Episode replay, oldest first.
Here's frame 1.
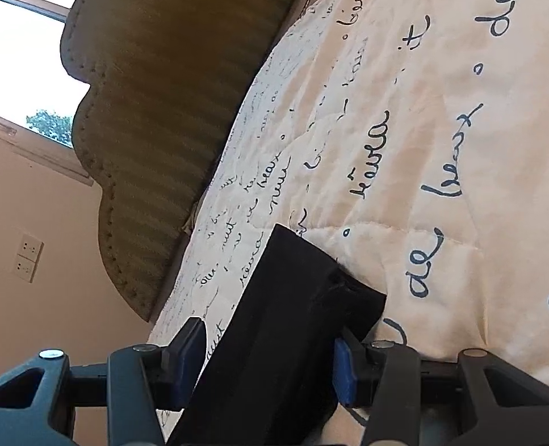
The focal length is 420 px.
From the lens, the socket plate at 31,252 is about 1.463 m away.
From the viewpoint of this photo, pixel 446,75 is 0.154 m away.
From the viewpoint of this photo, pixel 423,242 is 0.134 m away.
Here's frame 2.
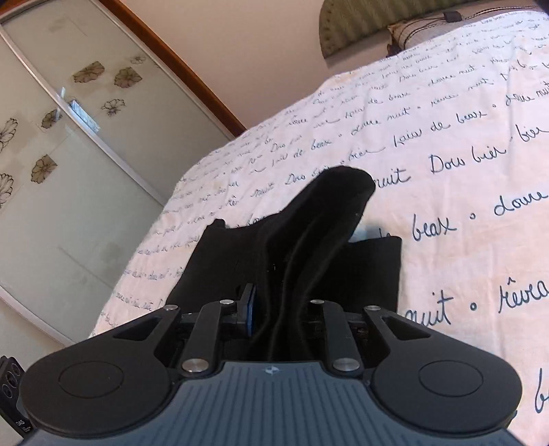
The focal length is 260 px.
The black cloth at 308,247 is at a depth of 0.144 m.
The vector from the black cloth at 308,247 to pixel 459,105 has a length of 0.269 m.
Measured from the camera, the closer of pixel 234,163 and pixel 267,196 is pixel 267,196.
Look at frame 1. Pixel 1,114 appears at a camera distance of 1.442 m.
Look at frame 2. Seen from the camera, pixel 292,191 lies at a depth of 0.343 m.
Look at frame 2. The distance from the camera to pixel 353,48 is 1.024 m.
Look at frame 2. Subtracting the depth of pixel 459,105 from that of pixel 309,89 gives 1.086 m.
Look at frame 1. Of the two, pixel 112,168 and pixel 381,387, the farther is pixel 112,168.
